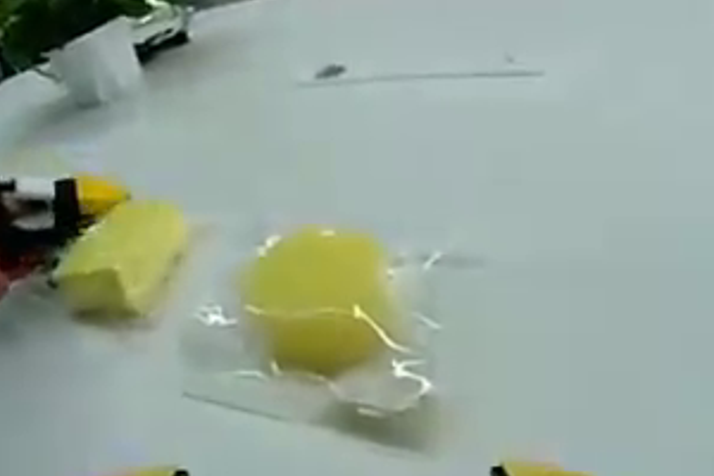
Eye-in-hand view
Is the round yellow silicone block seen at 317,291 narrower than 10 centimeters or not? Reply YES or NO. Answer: YES
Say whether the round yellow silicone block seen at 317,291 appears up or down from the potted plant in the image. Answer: down
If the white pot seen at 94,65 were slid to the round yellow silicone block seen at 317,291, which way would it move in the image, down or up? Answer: down
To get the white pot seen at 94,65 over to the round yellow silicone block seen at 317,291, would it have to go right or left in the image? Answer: right
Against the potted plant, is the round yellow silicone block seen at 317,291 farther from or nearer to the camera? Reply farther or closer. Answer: closer
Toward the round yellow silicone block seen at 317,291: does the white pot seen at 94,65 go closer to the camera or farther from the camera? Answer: closer
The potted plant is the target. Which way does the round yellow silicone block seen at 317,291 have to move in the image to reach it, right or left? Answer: left
